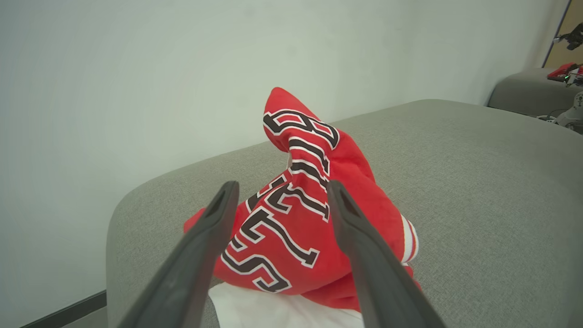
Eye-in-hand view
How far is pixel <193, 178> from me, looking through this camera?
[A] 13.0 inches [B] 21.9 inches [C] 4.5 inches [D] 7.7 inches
A
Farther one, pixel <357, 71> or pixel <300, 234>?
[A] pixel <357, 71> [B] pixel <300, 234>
A
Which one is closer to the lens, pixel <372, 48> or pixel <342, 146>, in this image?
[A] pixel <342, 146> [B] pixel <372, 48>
A
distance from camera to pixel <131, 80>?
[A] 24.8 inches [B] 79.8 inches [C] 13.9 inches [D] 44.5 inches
C
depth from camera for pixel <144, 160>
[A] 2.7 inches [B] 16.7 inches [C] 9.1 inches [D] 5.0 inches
B
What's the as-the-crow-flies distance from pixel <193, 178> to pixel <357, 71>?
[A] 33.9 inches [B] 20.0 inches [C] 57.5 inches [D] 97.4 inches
B
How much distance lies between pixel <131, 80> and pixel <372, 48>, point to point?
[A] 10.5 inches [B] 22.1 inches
B
